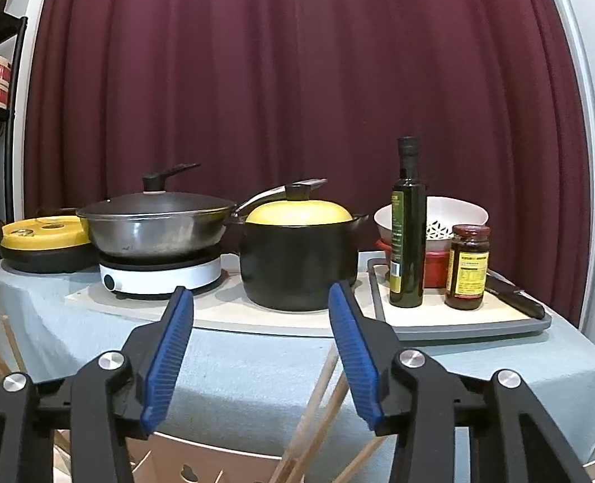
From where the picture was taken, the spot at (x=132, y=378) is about 0.075 m away.
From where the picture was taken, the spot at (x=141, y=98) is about 0.907 m away.
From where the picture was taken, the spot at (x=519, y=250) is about 0.766 m away.
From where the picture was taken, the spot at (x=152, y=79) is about 0.904 m away.
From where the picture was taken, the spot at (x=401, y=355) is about 0.084 m away.
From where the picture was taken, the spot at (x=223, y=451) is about 0.214 m away.
